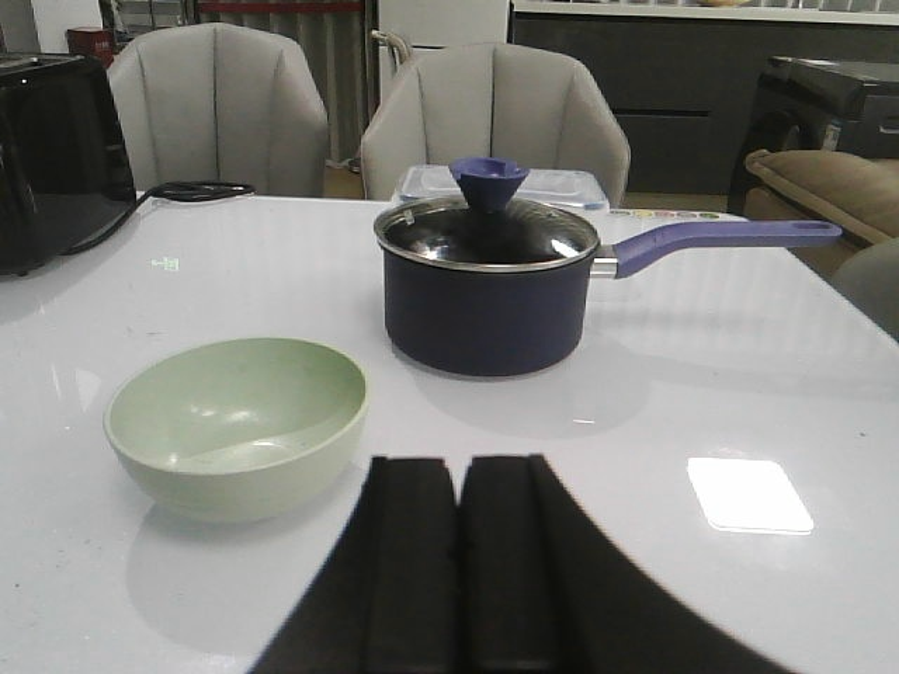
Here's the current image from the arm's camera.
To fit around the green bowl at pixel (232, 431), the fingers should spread 12 centimeters.
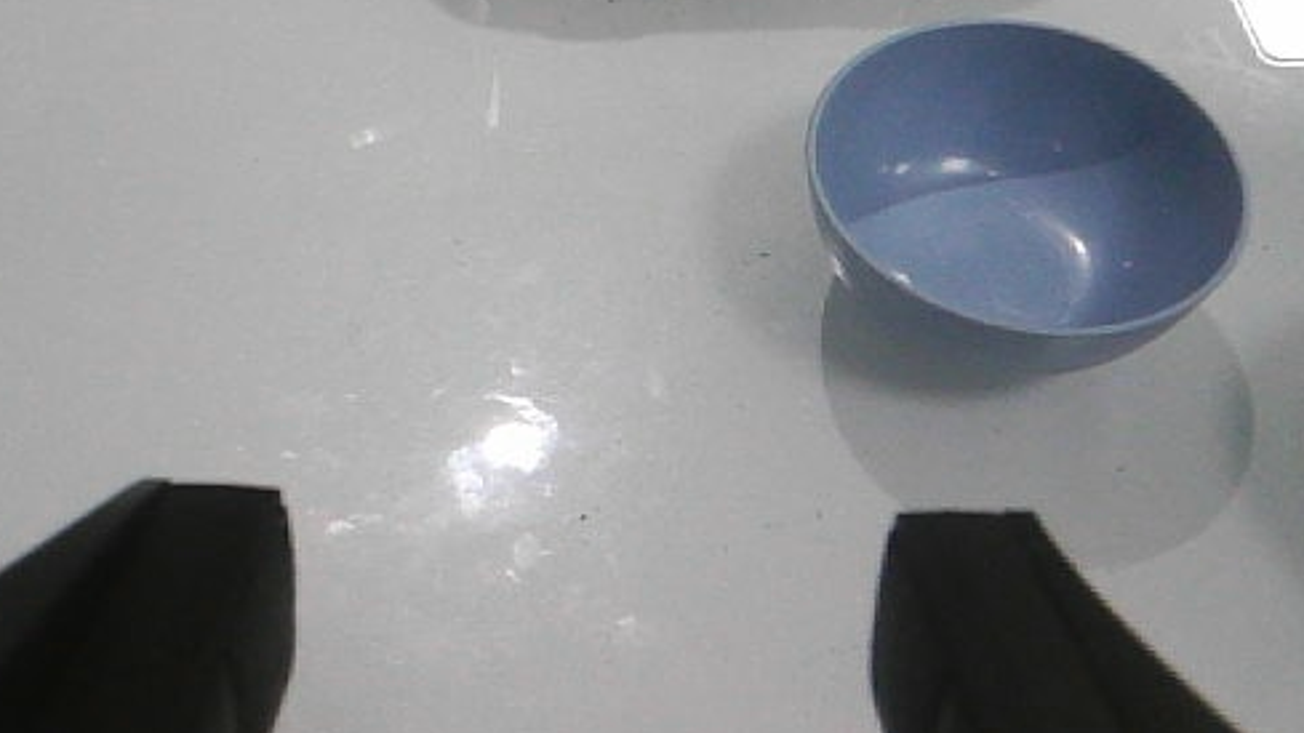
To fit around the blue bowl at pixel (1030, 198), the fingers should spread 13 centimeters.
